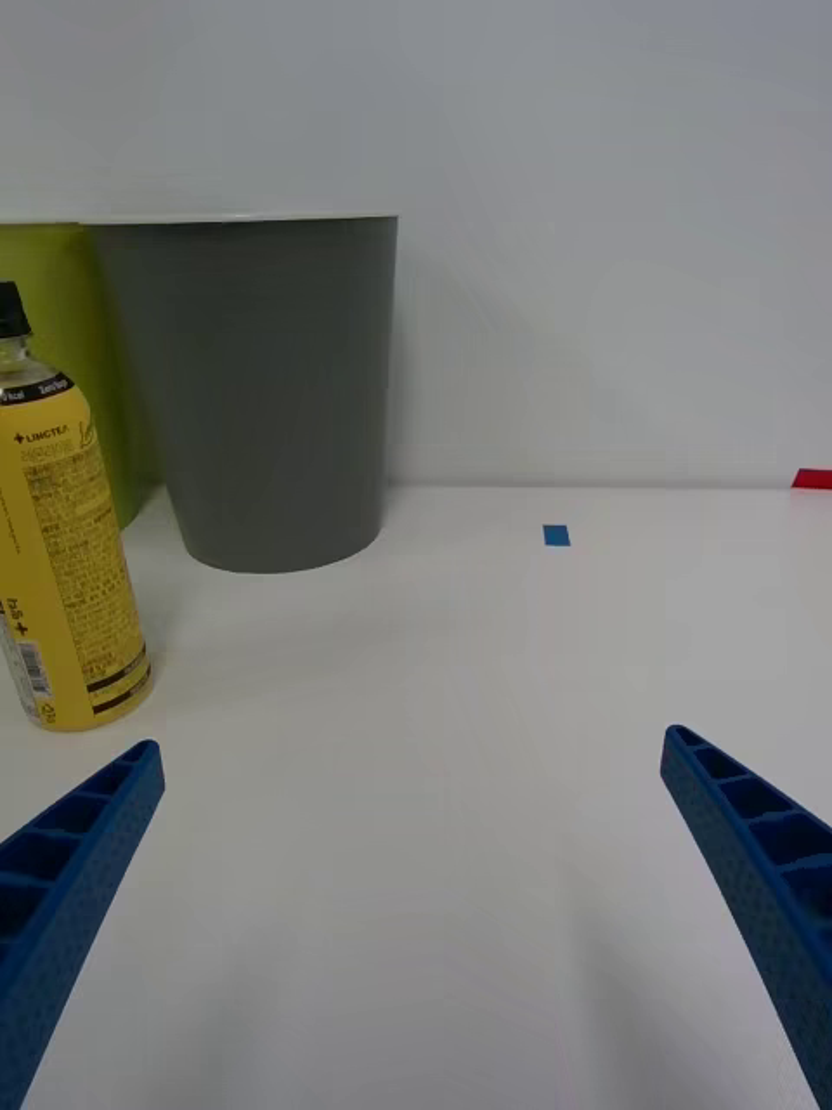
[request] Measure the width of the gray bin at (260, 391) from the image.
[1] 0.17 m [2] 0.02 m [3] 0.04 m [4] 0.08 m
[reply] 1
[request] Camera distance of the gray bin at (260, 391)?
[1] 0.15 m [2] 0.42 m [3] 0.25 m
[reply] 2
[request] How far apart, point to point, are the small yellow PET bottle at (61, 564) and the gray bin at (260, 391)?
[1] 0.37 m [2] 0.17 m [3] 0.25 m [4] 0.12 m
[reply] 2
